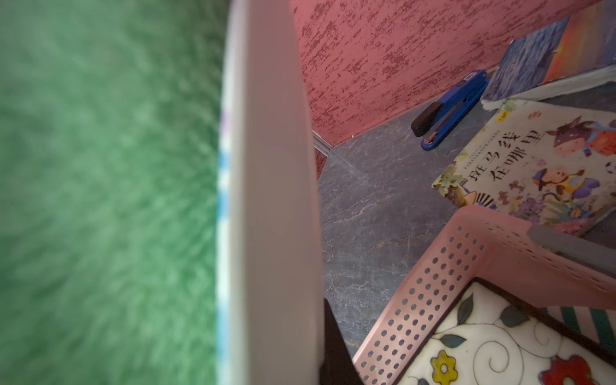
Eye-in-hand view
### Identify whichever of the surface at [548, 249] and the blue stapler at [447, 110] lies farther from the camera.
the blue stapler at [447, 110]

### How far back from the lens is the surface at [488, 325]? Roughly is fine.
about 0.23 m

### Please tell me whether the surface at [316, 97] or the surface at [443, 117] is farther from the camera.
the surface at [316, 97]

